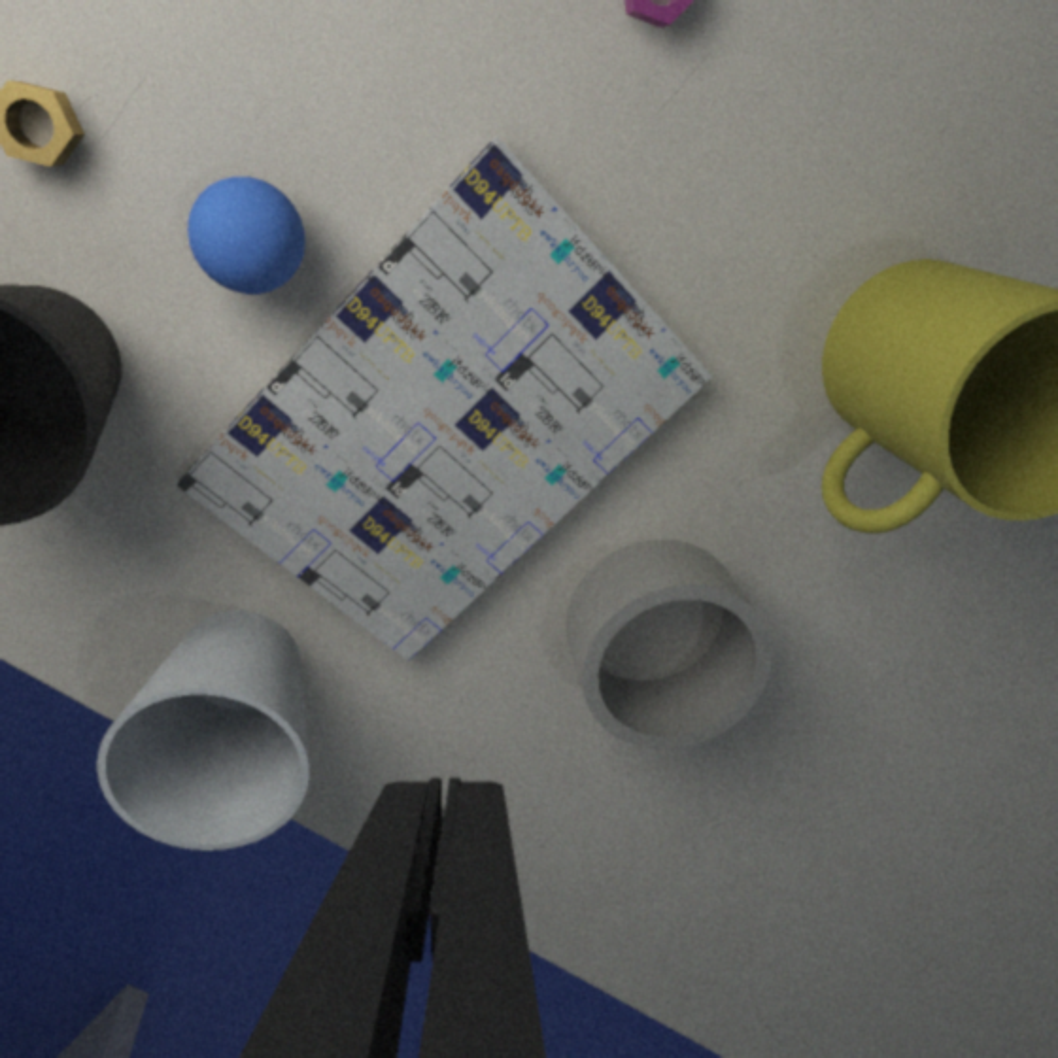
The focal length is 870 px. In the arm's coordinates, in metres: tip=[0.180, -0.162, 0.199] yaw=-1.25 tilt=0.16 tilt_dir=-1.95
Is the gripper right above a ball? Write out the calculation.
Ball: at (246, 235)
Going straight down, the gripper lands at: (421, 325)
Error right in the picture ≈ -0.061 m
Error up in the picture ≈ 0.039 m
Picture right, in the arm's axes = (cos(yaw), sin(yaw)) = (cos(-1.25), sin(-1.25)) = (0.315, -0.949)
Picture up, in the arm's axes = (-sin(yaw), cos(yaw)) = (0.949, 0.315)
Move = error right × picture right + error up × picture up = -0.061 × (0.315, -0.949) + 0.039 × (0.949, 0.315) = (0.018, 0.070) m
New position = tip + move = (0.180, -0.162) + (0.018, 0.070) = (0.198, -0.092) m
Distance to move = √(0.018² + 0.070²) = 0.072 m
Lined up (within 0.02 m)? 0.072 ≥ 0.02, so no
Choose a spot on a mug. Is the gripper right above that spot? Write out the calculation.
Mug: at (915, 382)
Going straight down, the gripper lands at: (421, 325)
Error right in the picture ≈ 0.185 m
Error up in the picture ≈ -0.011 m
Picture right, in the arm's axes = (cos(yaw), sin(yaw)) = (cos(-1.25), sin(-1.25)) = (0.315, -0.949)
Picture up, in the arm's axes = (-sin(yaw), cos(yaw)) = (0.949, 0.315)
Move = error right × picture right + error up × picture up = 0.185 × (0.315, -0.949) + (-0.011) × (0.949, 0.315) = (0.048, -0.179) m
New position = tip + move = (0.180, -0.162) + (0.048, -0.179) = (0.228, -0.341) m
Distance to move = √(0.048² + (-0.179)²) = 0.185 m
Lined up (within 0.02 m)? 0.185 ≥ 0.02, so no
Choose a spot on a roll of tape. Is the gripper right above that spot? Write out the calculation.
Roll of tape: at (681, 694)
Going straight down, the gripper lands at: (421, 325)
Error right in the picture ≈ 0.126 m
Error up in the picture ≈ -0.191 m
Picture right, in the arm's axes = (cos(yaw), sin(yaw)) = (cos(-1.25), sin(-1.25)) = (0.315, -0.949)
Picture up, in the arm's axes = (-sin(yaw), cos(yaw)) = (0.949, 0.315)
Move = error right × picture right + error up × picture up = 0.126 × (0.315, -0.949) + (-0.191) × (0.949, 0.315) = (-0.142, -0.180) m
New position = tip + move = (0.180, -0.162) + (-0.142, -0.180) = (0.038, -0.342) m
Distance to move = √((-0.142)² + (-0.180)²) = 0.229 m
Lined up (within 0.02 m)? 0.229 ≥ 0.02, so no
